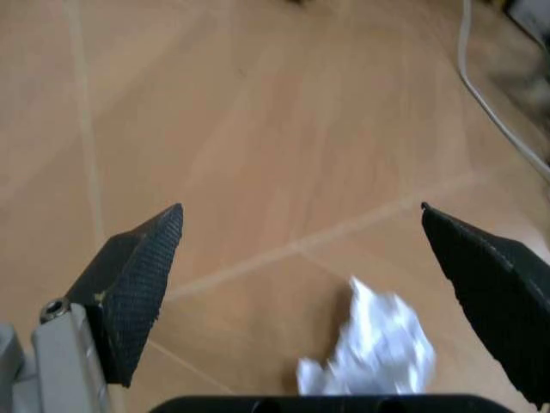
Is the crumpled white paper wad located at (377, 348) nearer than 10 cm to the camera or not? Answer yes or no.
no
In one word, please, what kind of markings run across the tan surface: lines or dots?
Lines
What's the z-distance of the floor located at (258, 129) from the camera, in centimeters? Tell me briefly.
The floor located at (258, 129) sits about 41.8 cm away.
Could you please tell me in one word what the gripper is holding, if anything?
Nothing
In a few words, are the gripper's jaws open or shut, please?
They are open
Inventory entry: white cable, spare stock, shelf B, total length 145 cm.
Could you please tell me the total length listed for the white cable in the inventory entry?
145 cm
